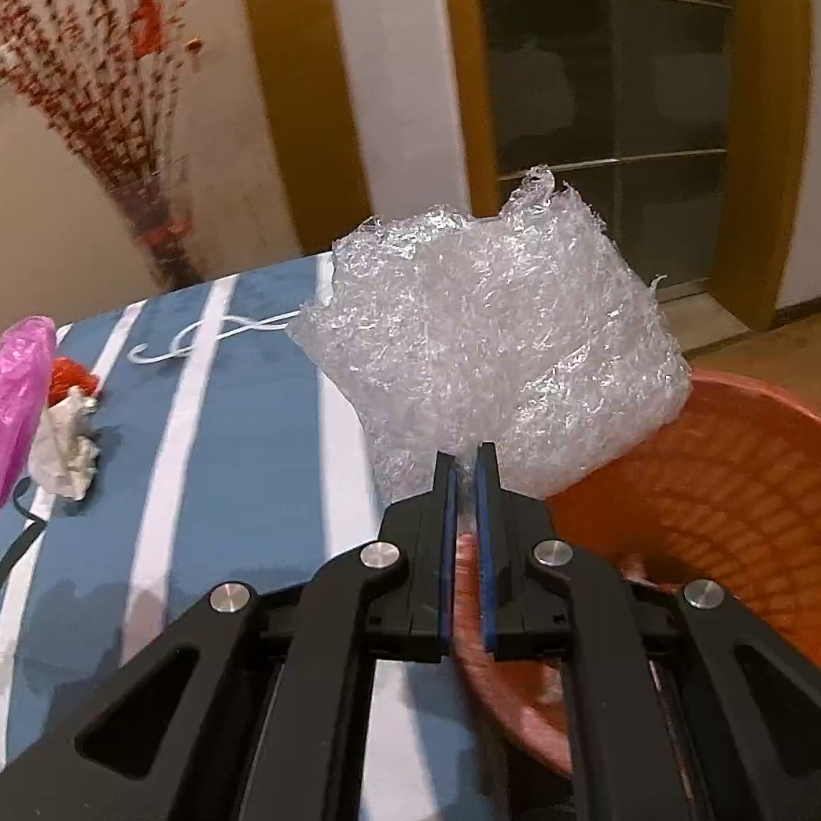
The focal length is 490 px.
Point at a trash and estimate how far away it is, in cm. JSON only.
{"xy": [515, 329], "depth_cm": 13.0}
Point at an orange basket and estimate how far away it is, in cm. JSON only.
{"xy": [746, 492], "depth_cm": 32.9}
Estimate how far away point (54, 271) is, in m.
0.786
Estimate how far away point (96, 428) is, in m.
0.320
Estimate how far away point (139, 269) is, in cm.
85.8
